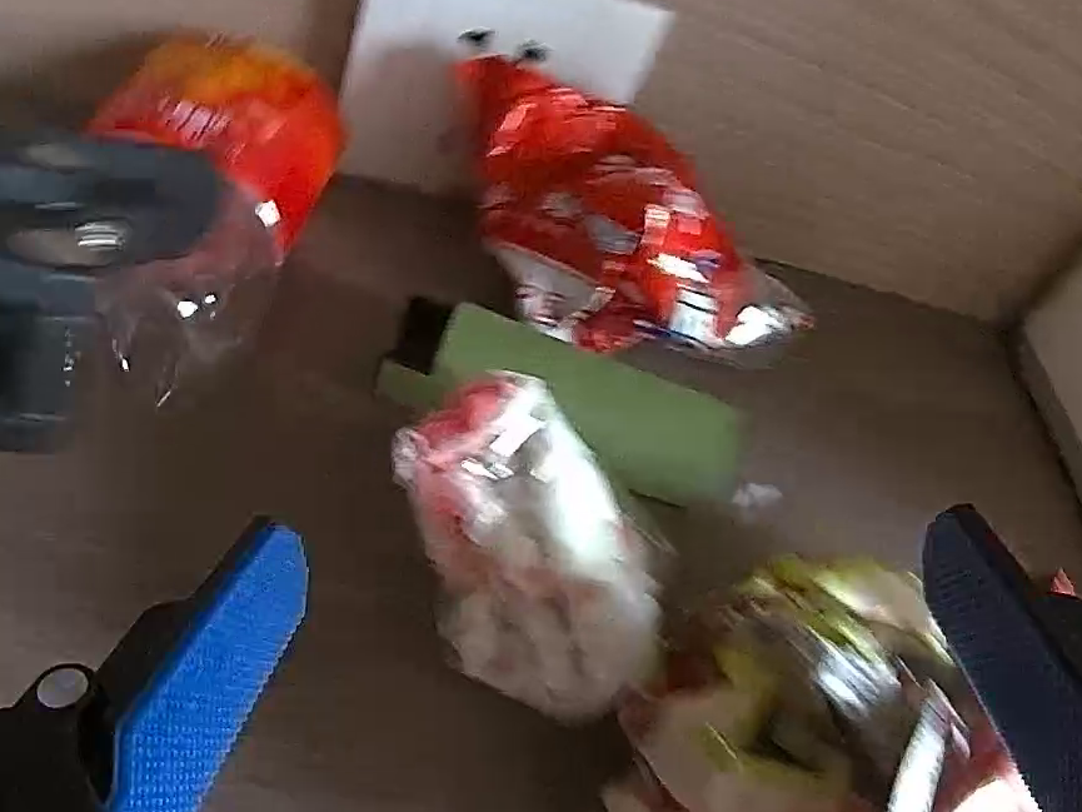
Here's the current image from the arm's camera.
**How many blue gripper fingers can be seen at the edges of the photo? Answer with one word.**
Two

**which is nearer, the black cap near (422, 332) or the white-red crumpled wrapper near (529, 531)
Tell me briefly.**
Looks like the white-red crumpled wrapper.

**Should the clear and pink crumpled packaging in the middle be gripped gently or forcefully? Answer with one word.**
Gently

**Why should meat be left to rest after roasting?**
Resting lets the juices settle back through the meat, so less runs out when it is carved.

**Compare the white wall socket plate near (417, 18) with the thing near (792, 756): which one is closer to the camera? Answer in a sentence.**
The thing near (792, 756) is nearer.

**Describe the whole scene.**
Several shiny, crumpled plastic packages, some of them bright red, lie on a brown surface next to pale wood-look panels. A green box-like object lies among them, and a dark grey object is at the left edge. The picture is blurred by motion, and a gripper's blue fingers reach in from the lower corners.

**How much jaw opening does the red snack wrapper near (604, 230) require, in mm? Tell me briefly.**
Looks like 58 mm.

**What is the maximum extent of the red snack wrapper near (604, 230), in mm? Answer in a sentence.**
It measures roughly 100 mm.

